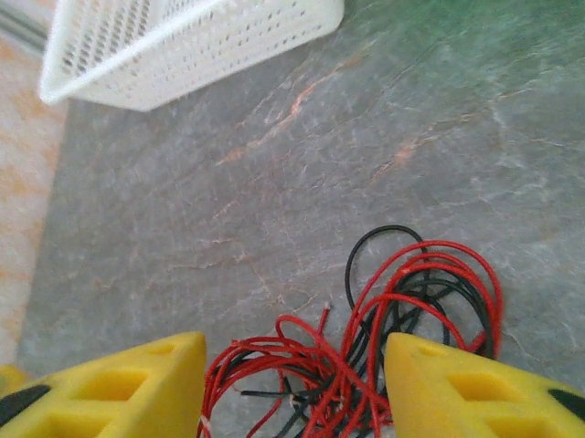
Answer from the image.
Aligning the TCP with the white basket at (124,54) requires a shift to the left.
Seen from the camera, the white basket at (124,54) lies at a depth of 11.3 inches.
